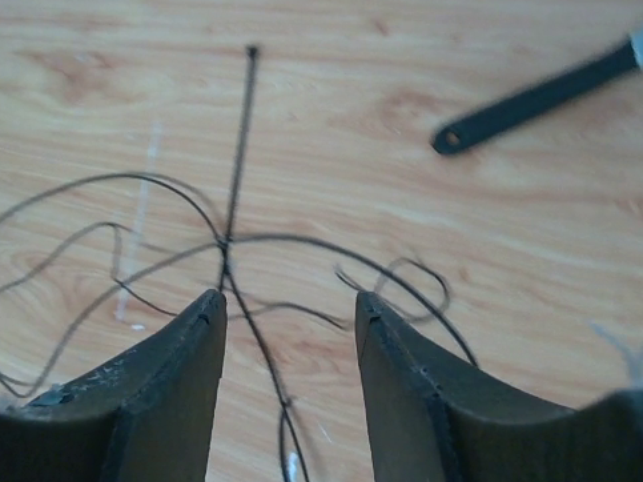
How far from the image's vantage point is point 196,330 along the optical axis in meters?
0.11

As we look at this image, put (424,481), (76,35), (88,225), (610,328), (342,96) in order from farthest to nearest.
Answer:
(76,35) > (88,225) > (342,96) > (610,328) > (424,481)

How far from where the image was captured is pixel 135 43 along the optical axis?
0.46m

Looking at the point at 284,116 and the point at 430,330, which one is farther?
the point at 284,116

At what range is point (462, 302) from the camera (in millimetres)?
325

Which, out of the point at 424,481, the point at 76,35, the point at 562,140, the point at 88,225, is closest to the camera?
the point at 424,481

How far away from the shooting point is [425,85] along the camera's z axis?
14.45 inches

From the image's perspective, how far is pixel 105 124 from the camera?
1.455 ft

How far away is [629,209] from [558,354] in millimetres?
95

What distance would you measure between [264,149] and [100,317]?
0.601 ft

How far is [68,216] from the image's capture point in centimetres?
43.1

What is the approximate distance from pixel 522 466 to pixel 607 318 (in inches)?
11.45

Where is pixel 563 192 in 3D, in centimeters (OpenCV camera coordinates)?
(14.8, -3.0, 32.4)

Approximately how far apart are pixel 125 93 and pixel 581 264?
0.38 m

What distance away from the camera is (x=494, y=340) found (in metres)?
0.32

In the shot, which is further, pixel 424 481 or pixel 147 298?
pixel 147 298

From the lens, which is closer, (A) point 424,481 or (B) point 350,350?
(A) point 424,481

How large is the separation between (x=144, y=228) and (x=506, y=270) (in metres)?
0.27

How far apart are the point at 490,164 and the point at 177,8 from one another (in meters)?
0.31

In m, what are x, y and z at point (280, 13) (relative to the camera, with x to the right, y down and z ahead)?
(-0.034, -0.185, 0.418)

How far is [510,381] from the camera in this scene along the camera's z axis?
30.7 cm

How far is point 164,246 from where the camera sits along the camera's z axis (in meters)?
0.40

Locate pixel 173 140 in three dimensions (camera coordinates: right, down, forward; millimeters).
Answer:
(-121, -82, 418)
